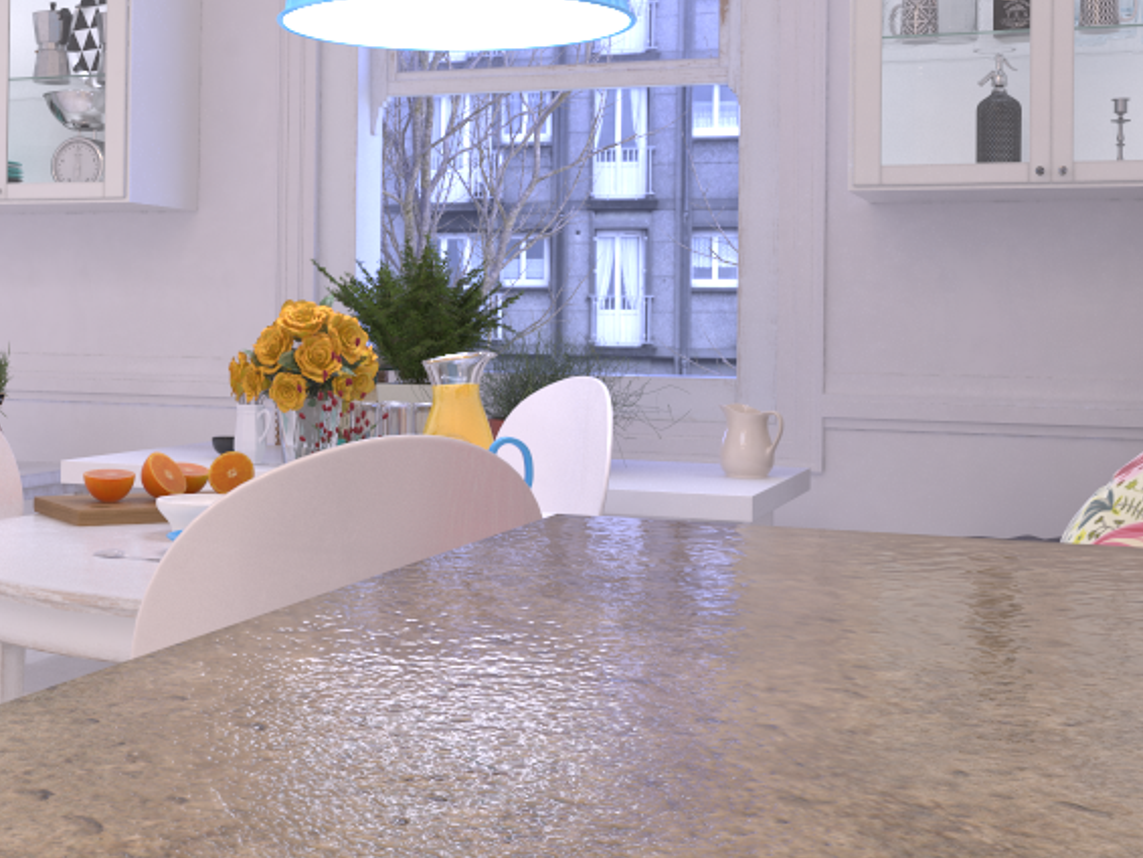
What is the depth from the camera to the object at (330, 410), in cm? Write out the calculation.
Edges: (277, 408), (379, 408)
Real size parallel to the image plane ≈ 25.5 cm
Size in pixels = 379 − 277 = 102 px
Focal length ≈ 1790 px
Depth = focal length × real size / size in pixels = 1790 × 25.5 / 102 = 447.5 cm
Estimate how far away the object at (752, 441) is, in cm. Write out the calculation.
Edges: (745, 404), (745, 478)
Real size parallel to the image plane ≈ 15.6 cm
Size in pixels = 478 − 404 = 74 px
Depth = focal length × real size / size in pixels = 1790 × 15.6 / 74 = 377.4 cm
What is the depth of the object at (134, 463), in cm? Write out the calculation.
Edges: (62, 468), (209, 468)
Real size parallel to the image plane ≈ 23.4 cm
Size in pixels = 209 − 62 = 147 px
Depth = focal length × real size / size in pixels = 1790 × 23.4 / 147 = 284.9 cm
